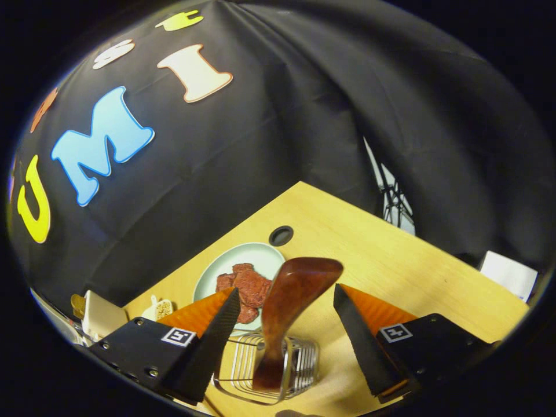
What margin of depth does the spot at pixel (x=427, y=220) have over the spot at pixel (x=383, y=297)? Report lengths in cm. Leave out the unit. Answer: 29.0
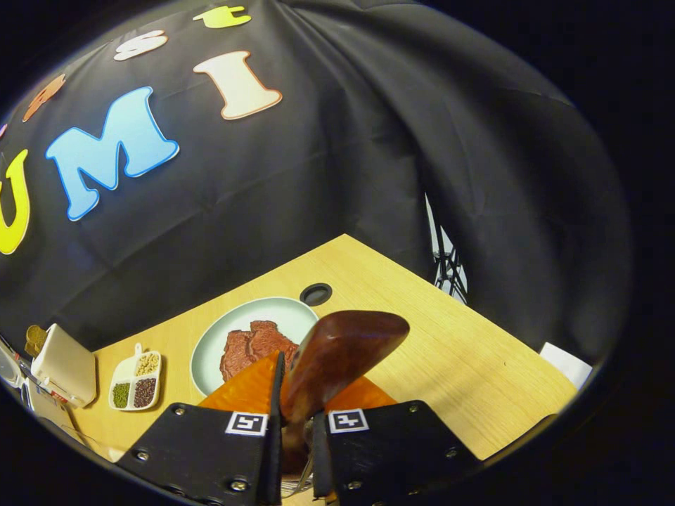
What margin of depth does the spot at pixel (x=459, y=180) have over the spot at pixel (x=375, y=269)? Report lengths in cm. Leave out the unit. Answer: 8.9
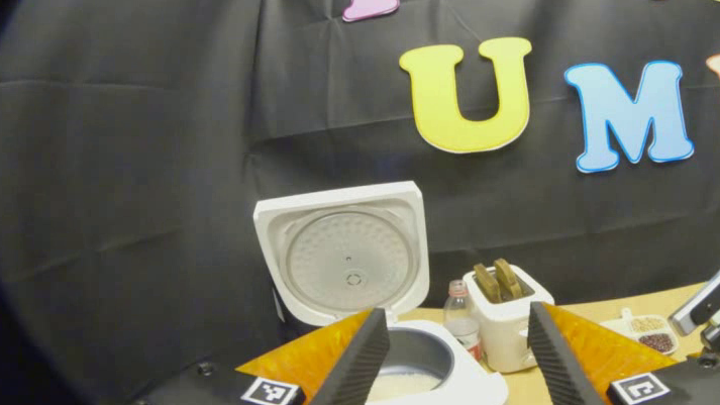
What margin of depth does the spot at pixel (x=262, y=22) have over the spot at pixel (x=709, y=238)? Report lengths in cm. Leave out the unit. Answer: 48.6
